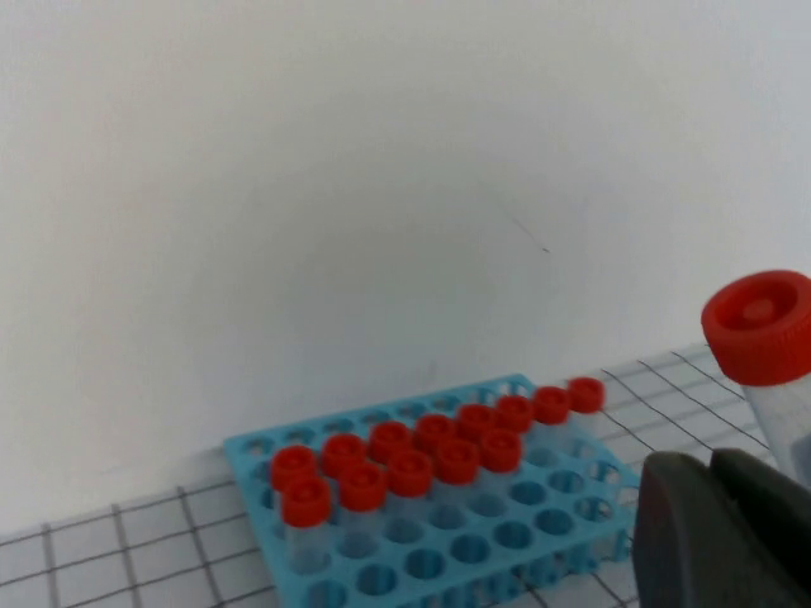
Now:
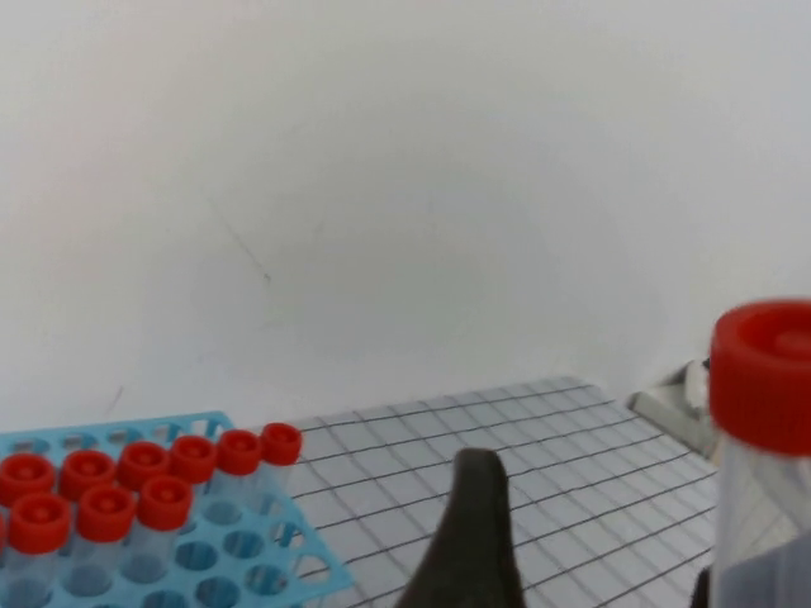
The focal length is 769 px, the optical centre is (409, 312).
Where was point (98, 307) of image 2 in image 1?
[407, 297]
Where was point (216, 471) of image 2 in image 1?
[533, 423]
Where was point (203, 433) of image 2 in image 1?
[507, 393]
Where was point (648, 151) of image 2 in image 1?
out of view
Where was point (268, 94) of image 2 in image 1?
[518, 84]
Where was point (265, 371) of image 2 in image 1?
[549, 333]
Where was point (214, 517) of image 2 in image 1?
[535, 461]
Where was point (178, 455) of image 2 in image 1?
[501, 412]
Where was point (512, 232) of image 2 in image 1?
[777, 156]
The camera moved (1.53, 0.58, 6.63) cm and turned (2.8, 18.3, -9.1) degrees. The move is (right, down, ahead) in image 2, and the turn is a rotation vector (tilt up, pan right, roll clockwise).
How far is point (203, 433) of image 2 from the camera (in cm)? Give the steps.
Same point in image 1: (507, 393)
Lens distortion: small
Corrected for the turn = (507, 393) rotated by (-2.8, -18.3, 9.1) degrees = (242, 428)
Parallax in x = 242 − 203 = 39 px
Pixels from centre = 242 − 409 = -167 px
Depth = (focal length × move right − pixels from centre × move ahead) / parallax = (769 × 1.53 − (-167) × 6.63) / 39 = (1176.57 − (-1107.21)) / 39 = 2283.78 / 39 = 58.6 cm
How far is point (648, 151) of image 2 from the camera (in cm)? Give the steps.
Same point in image 1: out of view, so can't triangulate
Estimated depth ≈ 89.5 cm
